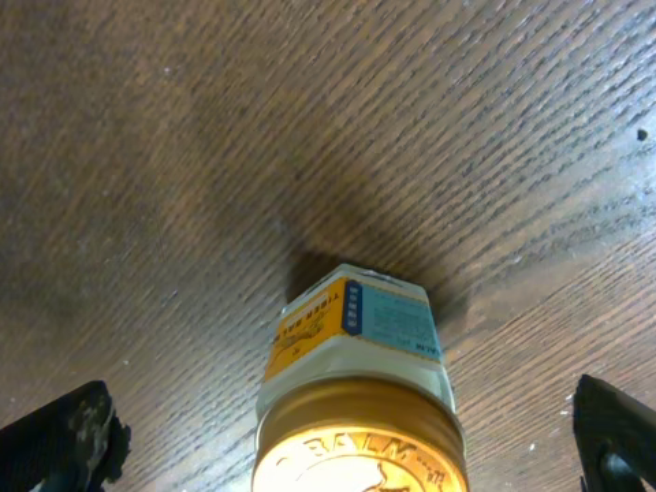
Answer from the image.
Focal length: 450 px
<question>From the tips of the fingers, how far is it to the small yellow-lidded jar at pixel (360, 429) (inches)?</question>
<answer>1.0 in</answer>
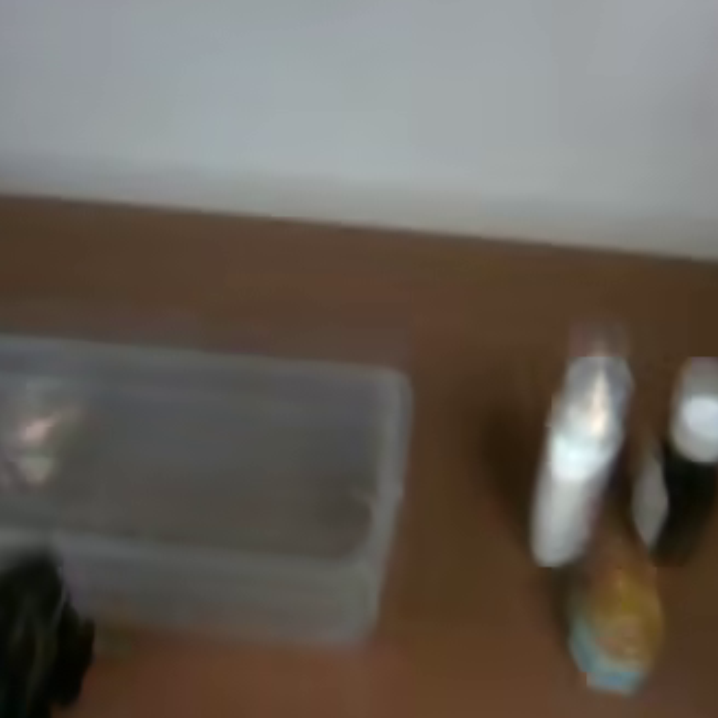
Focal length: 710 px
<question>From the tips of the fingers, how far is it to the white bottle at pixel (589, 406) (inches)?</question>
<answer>10.8 in</answer>
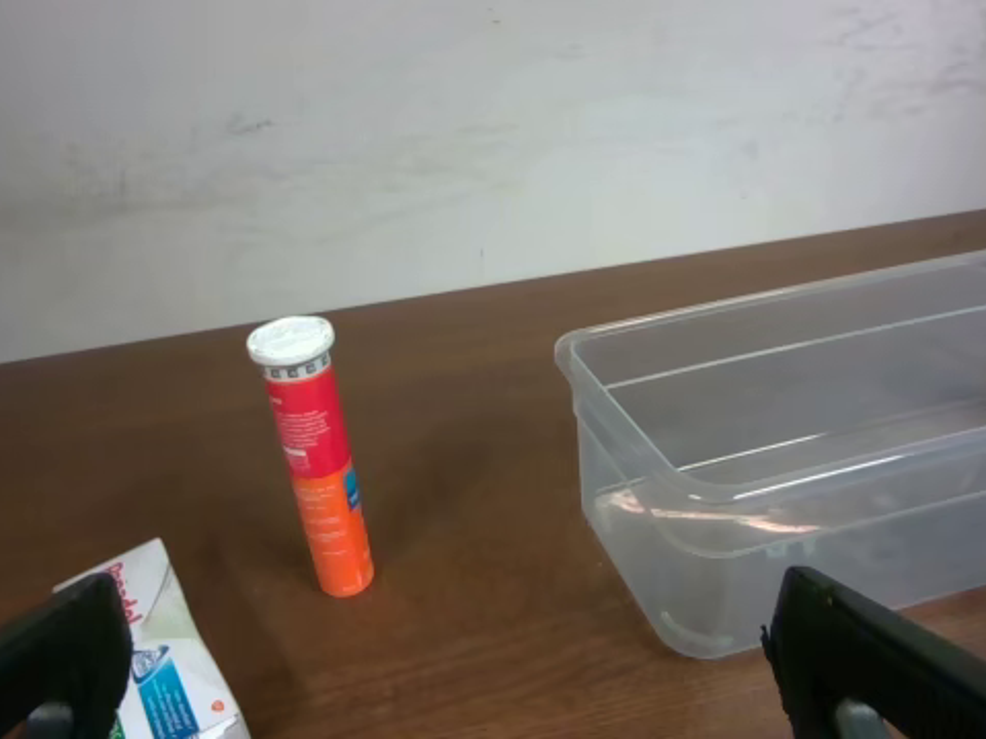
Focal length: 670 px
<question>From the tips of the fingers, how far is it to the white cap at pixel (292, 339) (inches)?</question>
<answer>7.4 in</answer>
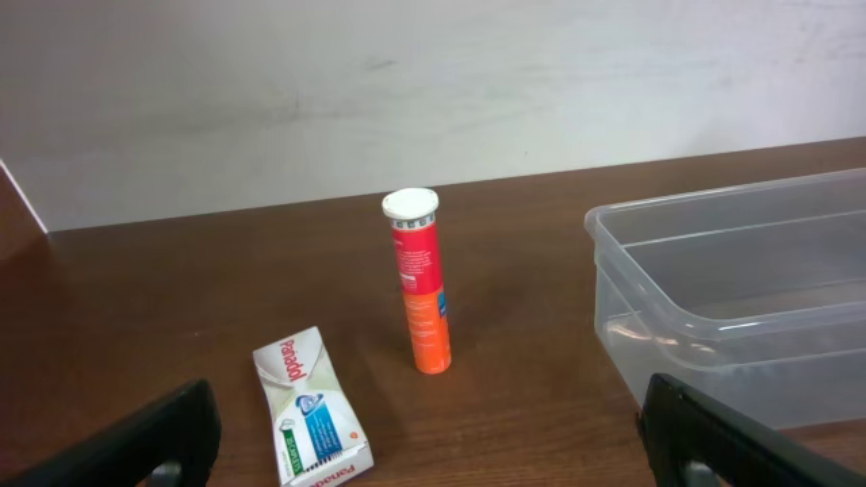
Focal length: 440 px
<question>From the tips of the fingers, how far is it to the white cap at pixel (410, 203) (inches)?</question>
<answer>7.2 in</answer>
